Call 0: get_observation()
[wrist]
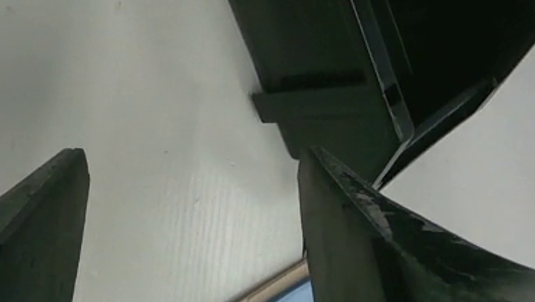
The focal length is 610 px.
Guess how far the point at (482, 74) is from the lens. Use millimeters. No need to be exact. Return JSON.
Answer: {"value_mm": 313}
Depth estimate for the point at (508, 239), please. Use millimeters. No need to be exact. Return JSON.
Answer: {"value_mm": 402}
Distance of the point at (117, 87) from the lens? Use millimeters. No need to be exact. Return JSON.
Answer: {"value_mm": 234}
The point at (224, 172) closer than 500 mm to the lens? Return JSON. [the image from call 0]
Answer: {"value": true}
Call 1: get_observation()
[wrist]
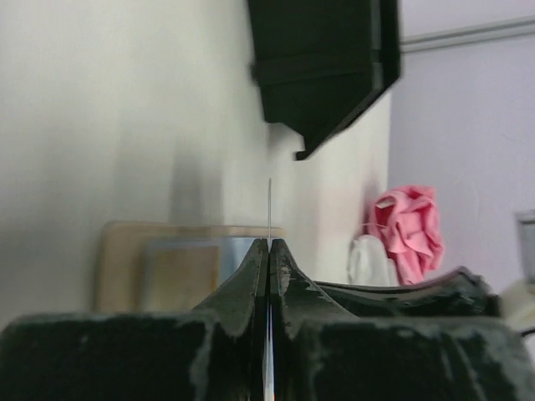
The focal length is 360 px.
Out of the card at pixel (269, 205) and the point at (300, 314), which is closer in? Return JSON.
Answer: {"value": "point at (300, 314)"}
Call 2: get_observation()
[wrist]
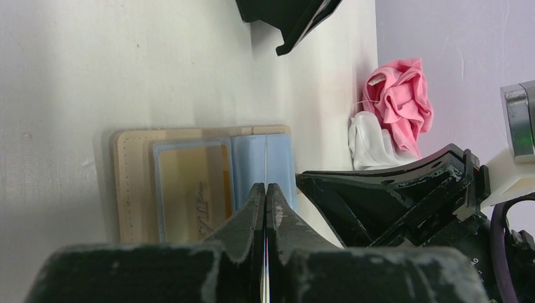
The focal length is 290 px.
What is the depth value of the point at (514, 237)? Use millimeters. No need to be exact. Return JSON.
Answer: {"value_mm": 182}
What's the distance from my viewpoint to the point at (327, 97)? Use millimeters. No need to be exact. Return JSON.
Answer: {"value_mm": 348}
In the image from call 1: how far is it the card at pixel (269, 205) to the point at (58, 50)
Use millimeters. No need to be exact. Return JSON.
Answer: {"value_mm": 161}
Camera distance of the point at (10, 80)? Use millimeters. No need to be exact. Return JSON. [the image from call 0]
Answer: {"value_mm": 208}
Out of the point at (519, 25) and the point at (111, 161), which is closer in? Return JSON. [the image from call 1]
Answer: {"value": "point at (111, 161)"}
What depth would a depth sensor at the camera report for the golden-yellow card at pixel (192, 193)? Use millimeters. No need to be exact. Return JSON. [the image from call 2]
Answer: {"value_mm": 149}
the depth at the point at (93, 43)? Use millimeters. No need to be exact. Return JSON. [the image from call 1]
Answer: {"value_mm": 129}
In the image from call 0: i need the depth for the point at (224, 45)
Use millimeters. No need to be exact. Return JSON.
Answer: {"value_mm": 267}
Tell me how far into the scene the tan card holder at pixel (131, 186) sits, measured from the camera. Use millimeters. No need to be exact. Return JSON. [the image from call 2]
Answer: {"value_mm": 125}
